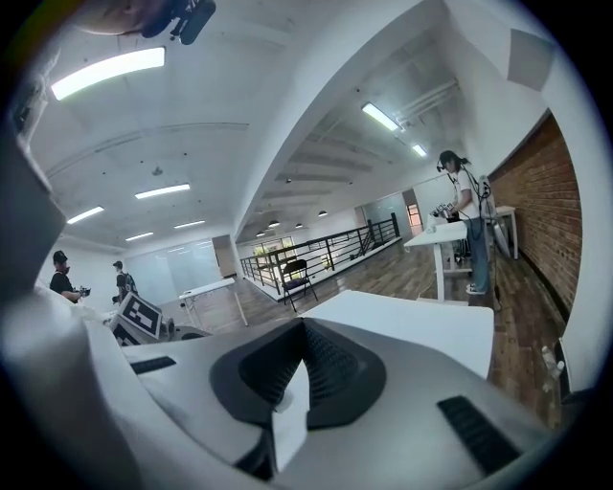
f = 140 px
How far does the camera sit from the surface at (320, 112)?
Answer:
0.96 metres, roughly.
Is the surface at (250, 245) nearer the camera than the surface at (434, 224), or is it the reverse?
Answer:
The surface at (434, 224) is the nearer one.
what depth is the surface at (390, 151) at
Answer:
I'd estimate 3.34 metres.
